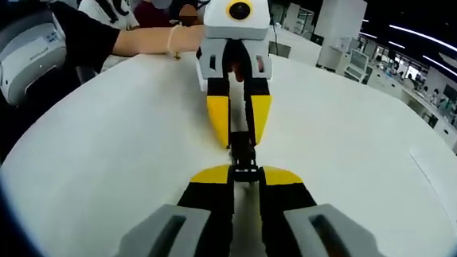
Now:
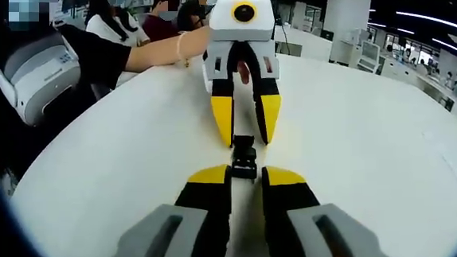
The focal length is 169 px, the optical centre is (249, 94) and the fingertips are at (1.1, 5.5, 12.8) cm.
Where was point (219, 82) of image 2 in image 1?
[214, 81]
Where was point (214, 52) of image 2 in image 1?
[209, 49]
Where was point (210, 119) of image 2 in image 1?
[204, 117]
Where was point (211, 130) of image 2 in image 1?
[205, 128]
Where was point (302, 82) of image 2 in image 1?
[291, 84]
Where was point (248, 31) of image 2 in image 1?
[242, 29]
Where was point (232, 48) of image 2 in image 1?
[227, 46]
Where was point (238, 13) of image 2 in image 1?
[233, 11]
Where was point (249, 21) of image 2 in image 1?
[244, 19]
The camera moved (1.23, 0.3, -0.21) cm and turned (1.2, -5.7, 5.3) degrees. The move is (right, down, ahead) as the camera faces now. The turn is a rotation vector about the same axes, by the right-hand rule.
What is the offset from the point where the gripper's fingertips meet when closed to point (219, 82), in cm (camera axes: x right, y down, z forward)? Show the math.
Match in image 1: (214, 81)
Lens distortion: small
With the camera's turn undone = (214, 81) rotated by (-1.2, 5.7, -5.3) degrees = (230, 87)
Shift in x = 230 − 219 = 11 px
Pixels from centre = 230 − 249 = -19 px
Depth = (focal length × move right − pixels from centre × move ahead) / shift = (169 × 1.23 − (-19) × (-0.21)) / 11 = (207.87 − 3.99) / 11 = 203.88 / 11 = 18.5 cm
Right of the camera = (x − centre x) × depth / focal length = (219 − 249) × 18.5 / 169 = -3.3 cm
Down from the camera = (y − centre y) × depth / focal length = (82 − 94) × 18.5 / 169 = -1.3 cm
Offset = (right, down, depth) − fingertips = (-3.3, -1.3, 18.5) − (1.1, 5.5, 12.8) = (-4.4, -6.8, 5.7) cm
Would the fingertips close on that exact spot? no
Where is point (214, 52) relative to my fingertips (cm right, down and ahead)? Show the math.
Match in image 1: (209, 49)
Lens distortion: small
With the camera's turn undone = (209, 49) rotated by (-1.2, 5.7, -5.3) degrees = (223, 57)
Shift in x = 223 − 214 = 9 px, too small to triangulate
Depth ≈ 18.0 cm
Right of the camera ≈ -3.8 cm
Down from the camera ≈ -4.7 cm
Offset = (right, down, depth) − fingertips = (-3.8, -4.7, 18.0) − (1.1, 5.5, 12.8) = (-4.9, -10.2, 5.2) cm
Would the fingertips close on that exact spot? no
